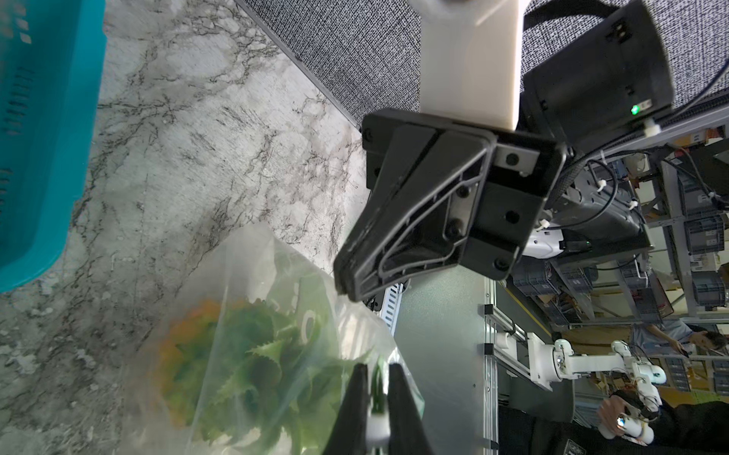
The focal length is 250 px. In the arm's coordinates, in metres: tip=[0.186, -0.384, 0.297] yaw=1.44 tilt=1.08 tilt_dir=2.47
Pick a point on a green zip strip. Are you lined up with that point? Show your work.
Green zip strip: pixel (377, 380)
Going straight down, the gripper lands at: (197, 355)
Gap right in the image: about -0.003 m
Gap up in the image: about 0.000 m
Image right, in the arm's axes = (cos(yaw), sin(yaw)) = (cos(1.44), sin(1.44)) = (0.130, 0.991)
Image up, in the arm's axes = (-sin(yaw), cos(yaw)) = (-0.991, 0.130)
Move = gap right * image right + gap up * image up = -0.003 * (0.130, 0.991) + 0.000 * (-0.991, 0.130) = (0.000, -0.003) m
New position = tip + move = (0.186, -0.384) + (0.000, -0.003) = (0.186, -0.387) m
Distance to move = sqrt(0.000^2 + (-0.003)^2) = 0.003 m
Lined up (within 0.02 m)? 0.003 < 0.02, so yes
